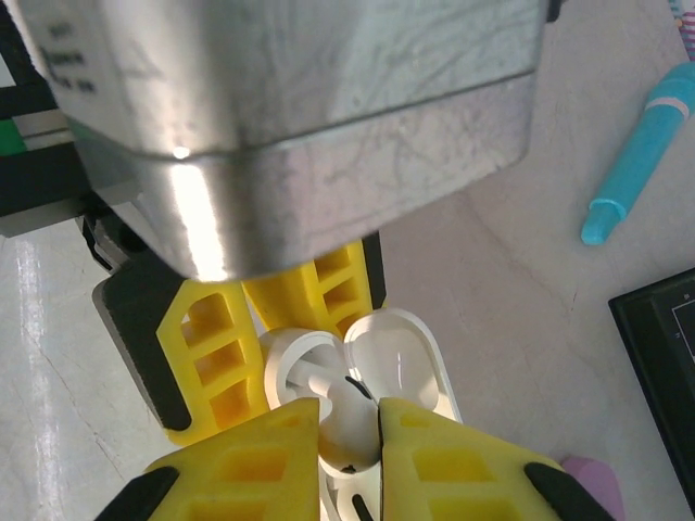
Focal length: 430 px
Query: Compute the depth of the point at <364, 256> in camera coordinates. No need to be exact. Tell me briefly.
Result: 11cm or so.
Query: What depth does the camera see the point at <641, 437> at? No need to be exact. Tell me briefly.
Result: Close to 36cm.
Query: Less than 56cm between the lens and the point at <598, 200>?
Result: Yep
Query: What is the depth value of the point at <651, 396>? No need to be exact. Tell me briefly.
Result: Its depth is about 37cm.
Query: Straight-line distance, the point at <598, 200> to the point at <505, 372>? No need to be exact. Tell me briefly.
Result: ~18cm
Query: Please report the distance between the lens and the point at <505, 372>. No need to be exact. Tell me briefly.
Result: 34cm or so.
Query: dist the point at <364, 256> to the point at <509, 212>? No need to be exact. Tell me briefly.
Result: Estimated: 30cm.
